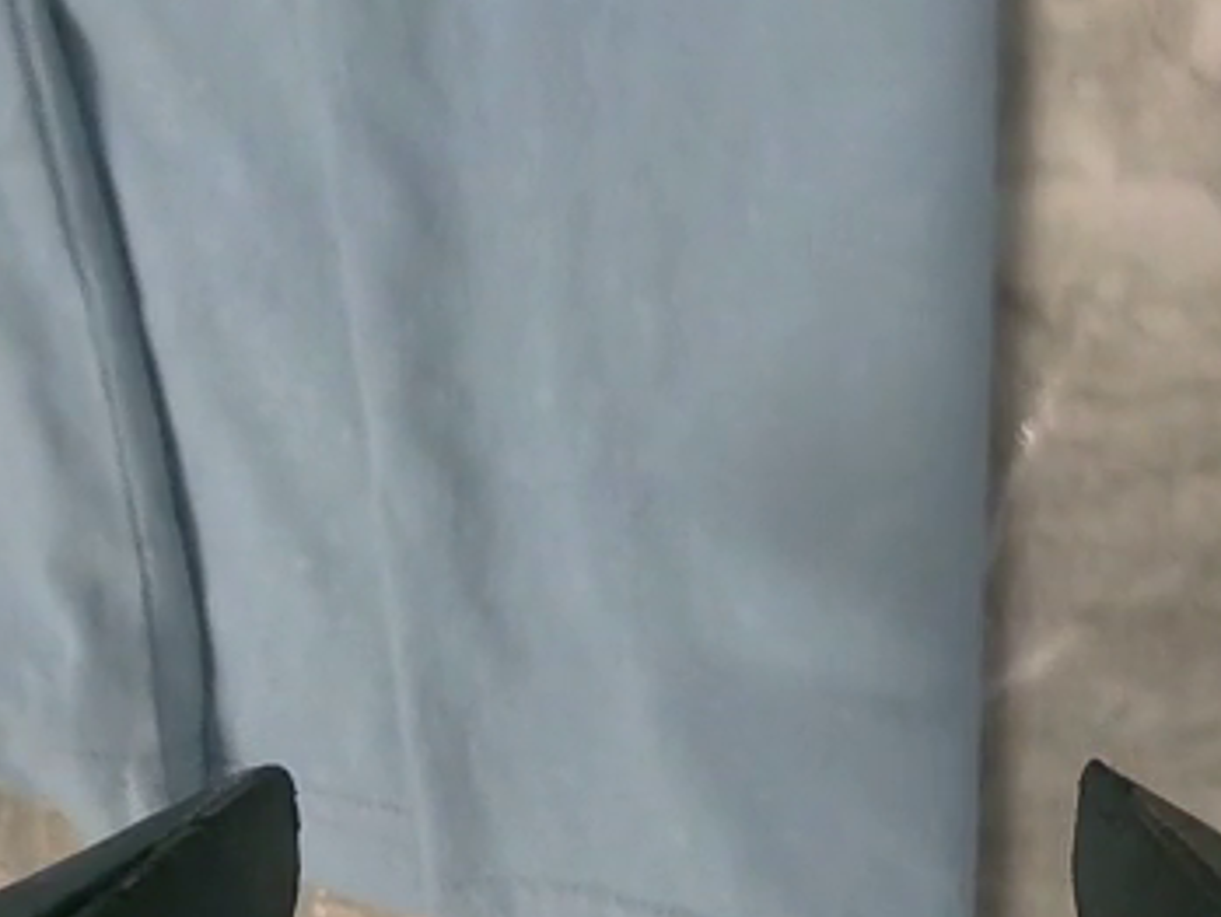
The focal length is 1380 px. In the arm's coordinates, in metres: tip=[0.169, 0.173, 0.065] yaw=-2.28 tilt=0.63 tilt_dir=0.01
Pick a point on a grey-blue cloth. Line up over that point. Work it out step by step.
Grey-blue cloth: at (323, 288)
Spot straight below the gripper: (864, 623)
Error right in the image ≈ -0.091 m
Error up in the image ≈ 0.040 m
Image right, in the arm's axes = (cos(yaw), sin(yaw)) = (cos(-2.28), sin(-2.28)) = (-0.651, -0.759)
Image up, in the arm's axes = (-sin(yaw), cos(yaw)) = (0.759, -0.651)
Move = error right × image right + error up × image up = -0.091 × (-0.651, -0.759) + 0.040 × (0.759, -0.651) = (0.090, 0.043) m
New position = tip + move = (0.169, 0.173) + (0.090, 0.043) = (0.259, 0.216) m
Length of the move = √(0.090² + 0.043²) = 0.100 m
Lined up to begin with (within 0.02 m)? 0.100 ≥ 0.02, so no
